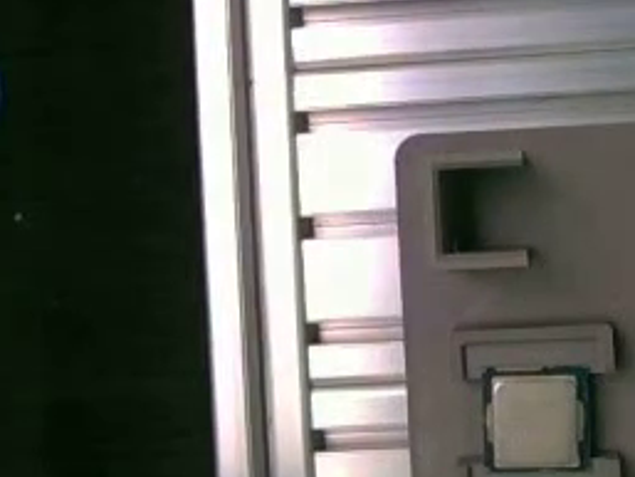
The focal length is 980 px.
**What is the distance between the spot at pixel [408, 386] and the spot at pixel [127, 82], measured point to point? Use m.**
1.026 m

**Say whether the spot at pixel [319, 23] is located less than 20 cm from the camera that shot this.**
No

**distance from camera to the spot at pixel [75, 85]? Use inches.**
52.6 in

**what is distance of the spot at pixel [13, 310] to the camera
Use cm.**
136.4 cm

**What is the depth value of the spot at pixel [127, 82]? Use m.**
1.319 m

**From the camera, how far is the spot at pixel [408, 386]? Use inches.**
14.4 in

